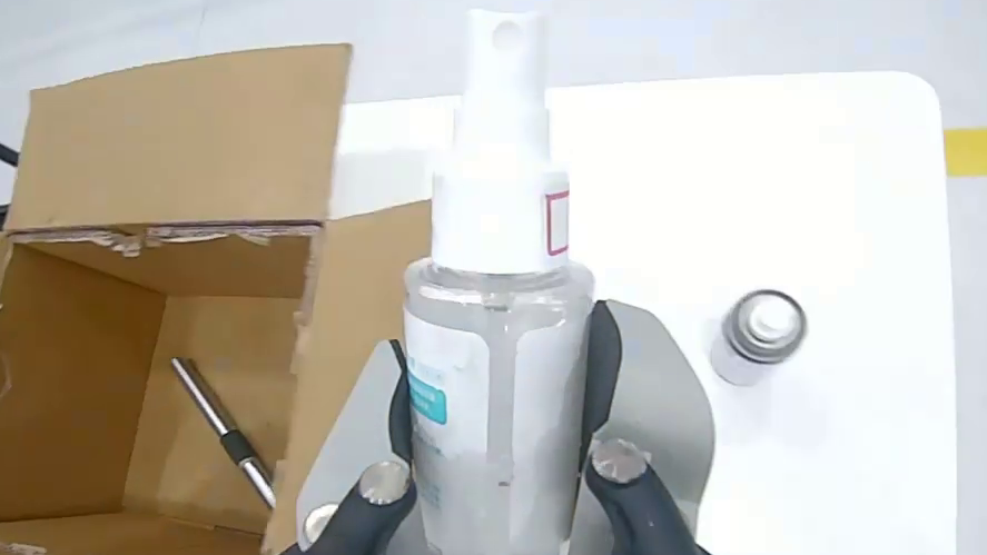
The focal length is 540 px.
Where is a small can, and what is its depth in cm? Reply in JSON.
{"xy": [759, 338], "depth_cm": 30.2}
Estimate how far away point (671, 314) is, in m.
0.419
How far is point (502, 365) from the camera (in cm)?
9.7
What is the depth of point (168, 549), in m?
0.405
